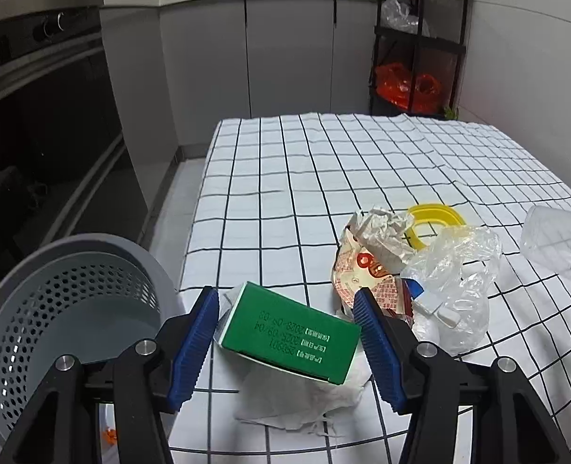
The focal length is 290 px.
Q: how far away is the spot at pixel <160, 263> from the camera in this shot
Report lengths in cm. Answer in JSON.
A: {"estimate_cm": 85.2}
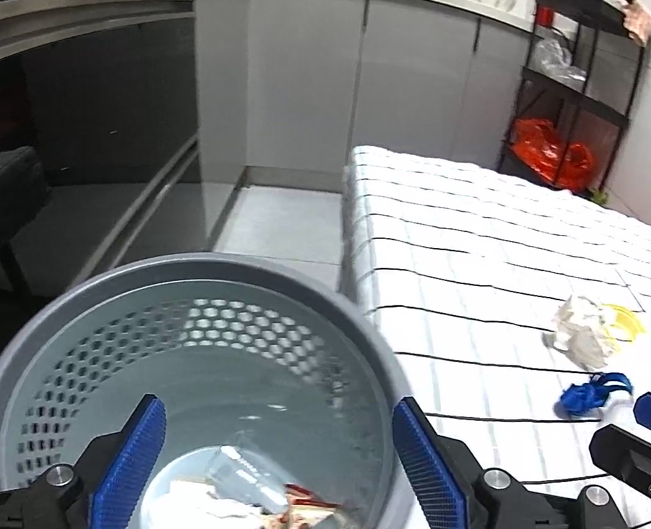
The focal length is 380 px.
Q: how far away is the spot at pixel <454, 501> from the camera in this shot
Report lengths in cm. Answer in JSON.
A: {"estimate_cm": 6.7}
